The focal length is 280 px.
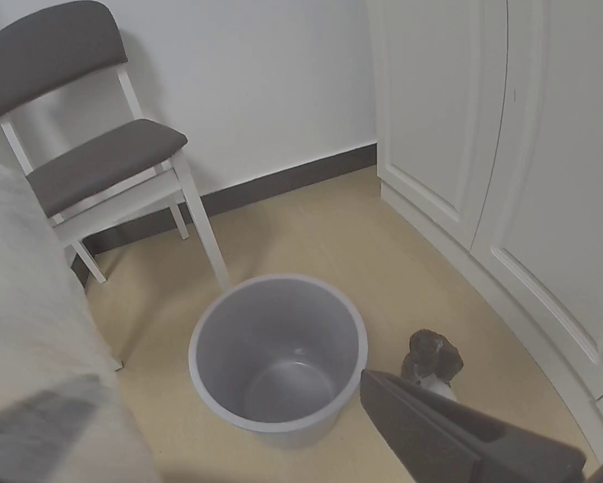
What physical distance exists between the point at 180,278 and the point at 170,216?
28.2cm

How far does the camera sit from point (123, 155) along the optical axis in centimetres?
40.2

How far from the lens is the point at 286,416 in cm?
48.4

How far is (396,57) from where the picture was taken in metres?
0.604

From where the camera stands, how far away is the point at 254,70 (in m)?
0.780

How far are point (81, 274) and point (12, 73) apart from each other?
670 mm

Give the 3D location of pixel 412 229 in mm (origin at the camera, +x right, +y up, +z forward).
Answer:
(331, 33, 847)

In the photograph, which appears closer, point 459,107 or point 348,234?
point 459,107

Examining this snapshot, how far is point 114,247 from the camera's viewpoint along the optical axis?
36.11 inches

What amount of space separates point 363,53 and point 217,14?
0.498 m

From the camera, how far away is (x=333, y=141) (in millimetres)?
1035

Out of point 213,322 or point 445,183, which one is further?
point 445,183

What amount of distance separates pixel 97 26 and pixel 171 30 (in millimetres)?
215

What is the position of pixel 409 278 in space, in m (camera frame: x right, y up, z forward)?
(0.270, -0.091, 0.710)

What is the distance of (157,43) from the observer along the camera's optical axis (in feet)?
2.035

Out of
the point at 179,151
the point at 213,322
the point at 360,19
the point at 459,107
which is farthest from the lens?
the point at 360,19

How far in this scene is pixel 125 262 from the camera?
851 millimetres

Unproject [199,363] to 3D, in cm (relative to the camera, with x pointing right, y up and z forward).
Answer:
(-12.6, -16.0, 33.5)

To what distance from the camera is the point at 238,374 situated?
1.541 feet

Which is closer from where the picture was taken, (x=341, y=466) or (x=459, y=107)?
(x=341, y=466)

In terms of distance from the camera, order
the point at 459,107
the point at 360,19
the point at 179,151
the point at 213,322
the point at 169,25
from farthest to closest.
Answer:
1. the point at 360,19
2. the point at 169,25
3. the point at 459,107
4. the point at 179,151
5. the point at 213,322

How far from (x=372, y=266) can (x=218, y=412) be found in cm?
56.3

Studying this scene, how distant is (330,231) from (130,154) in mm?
614
